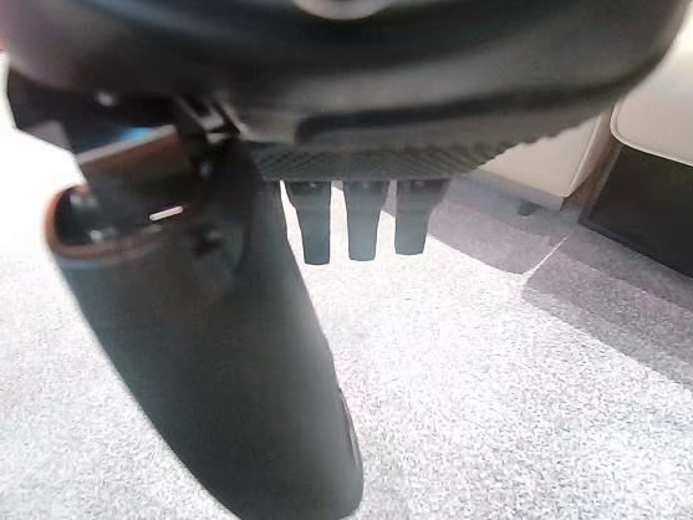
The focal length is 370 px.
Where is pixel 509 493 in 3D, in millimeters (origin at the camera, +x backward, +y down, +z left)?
(-392, 247, -172)

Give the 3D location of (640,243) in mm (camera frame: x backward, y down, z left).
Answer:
(-587, -24, -439)

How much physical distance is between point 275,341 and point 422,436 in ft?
1.43

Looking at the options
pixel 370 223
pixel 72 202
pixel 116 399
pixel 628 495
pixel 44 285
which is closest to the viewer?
pixel 72 202

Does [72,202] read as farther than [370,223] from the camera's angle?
No

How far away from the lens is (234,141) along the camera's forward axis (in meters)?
0.06

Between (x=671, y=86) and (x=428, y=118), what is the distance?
500mm

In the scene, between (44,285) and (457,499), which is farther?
(44,285)

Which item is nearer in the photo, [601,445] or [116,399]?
[601,445]

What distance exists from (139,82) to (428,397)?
490 mm

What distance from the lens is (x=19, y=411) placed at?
0.53 meters

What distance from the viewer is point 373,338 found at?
1.819ft

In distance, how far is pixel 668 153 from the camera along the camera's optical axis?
438 mm

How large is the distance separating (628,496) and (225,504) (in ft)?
1.56

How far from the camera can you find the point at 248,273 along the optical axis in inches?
2.45

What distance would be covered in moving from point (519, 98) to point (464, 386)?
0.49 metres

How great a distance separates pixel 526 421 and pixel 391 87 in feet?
1.62

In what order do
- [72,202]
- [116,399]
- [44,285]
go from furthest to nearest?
[44,285]
[116,399]
[72,202]

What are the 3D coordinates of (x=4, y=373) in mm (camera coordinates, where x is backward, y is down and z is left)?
(-580, 186, 559)

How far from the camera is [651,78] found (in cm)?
41.7

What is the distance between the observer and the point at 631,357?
0.50 m

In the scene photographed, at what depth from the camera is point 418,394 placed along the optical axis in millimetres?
483

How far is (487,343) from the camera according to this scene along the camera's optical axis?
0.53 metres
